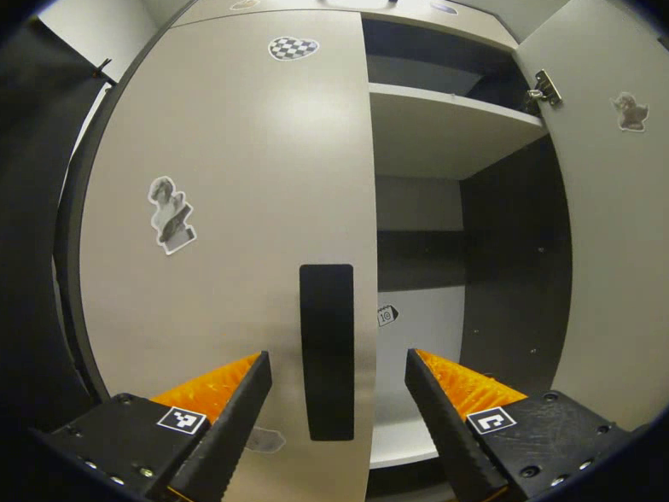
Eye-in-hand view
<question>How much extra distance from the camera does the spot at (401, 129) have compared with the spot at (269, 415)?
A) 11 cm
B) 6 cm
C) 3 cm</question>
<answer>A)</answer>
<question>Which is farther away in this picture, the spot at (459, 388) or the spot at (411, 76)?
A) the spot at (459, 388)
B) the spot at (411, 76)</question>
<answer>B)</answer>
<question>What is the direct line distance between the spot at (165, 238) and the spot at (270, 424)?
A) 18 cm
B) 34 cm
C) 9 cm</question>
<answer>A)</answer>
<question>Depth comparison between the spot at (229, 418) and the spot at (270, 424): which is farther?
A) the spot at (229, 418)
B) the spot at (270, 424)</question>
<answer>B)</answer>
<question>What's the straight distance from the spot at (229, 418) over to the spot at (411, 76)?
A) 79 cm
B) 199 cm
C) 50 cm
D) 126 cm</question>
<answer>C)</answer>
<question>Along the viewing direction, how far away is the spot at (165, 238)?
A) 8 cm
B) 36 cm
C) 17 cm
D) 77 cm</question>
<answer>C)</answer>
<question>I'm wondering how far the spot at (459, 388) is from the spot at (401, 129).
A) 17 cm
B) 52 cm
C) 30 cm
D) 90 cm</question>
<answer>C)</answer>
